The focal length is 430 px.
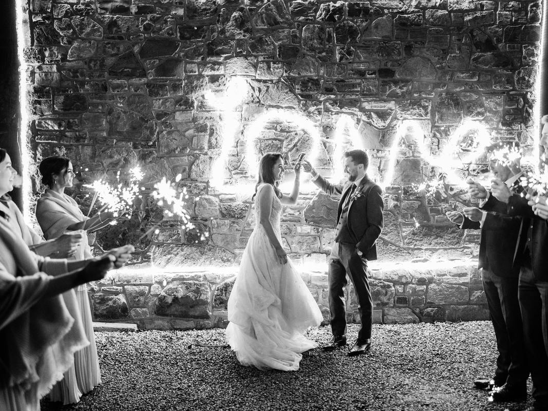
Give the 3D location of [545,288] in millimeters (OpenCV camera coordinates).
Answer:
(1645, 503, 2639)

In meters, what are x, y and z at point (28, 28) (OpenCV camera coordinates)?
(-2.65, -1.91, 4.56)

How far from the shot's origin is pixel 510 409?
9.37 feet

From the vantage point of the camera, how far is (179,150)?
15.8ft

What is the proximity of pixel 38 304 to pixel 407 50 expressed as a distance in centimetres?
456

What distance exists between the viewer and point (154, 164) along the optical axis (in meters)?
4.77

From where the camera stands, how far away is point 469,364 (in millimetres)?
3695

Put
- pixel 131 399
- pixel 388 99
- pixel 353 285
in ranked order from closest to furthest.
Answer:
pixel 131 399, pixel 353 285, pixel 388 99

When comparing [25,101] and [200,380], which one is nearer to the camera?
[200,380]

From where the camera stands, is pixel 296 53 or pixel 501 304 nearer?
pixel 501 304

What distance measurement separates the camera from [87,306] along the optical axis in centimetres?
321

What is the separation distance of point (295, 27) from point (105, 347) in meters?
3.91

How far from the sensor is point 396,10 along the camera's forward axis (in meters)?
4.85

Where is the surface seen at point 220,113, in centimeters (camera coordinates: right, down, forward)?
(-60, -103, 481)

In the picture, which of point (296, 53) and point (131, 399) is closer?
point (131, 399)

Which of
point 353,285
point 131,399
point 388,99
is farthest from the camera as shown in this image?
point 388,99

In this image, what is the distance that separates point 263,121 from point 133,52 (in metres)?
1.62

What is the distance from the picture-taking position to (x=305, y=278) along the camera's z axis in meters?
4.77

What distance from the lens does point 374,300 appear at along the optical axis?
16.0ft

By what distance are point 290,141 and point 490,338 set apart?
290cm

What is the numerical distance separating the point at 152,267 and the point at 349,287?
7.32ft

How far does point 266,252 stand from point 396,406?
1.57 m

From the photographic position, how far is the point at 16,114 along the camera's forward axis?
4.59 meters
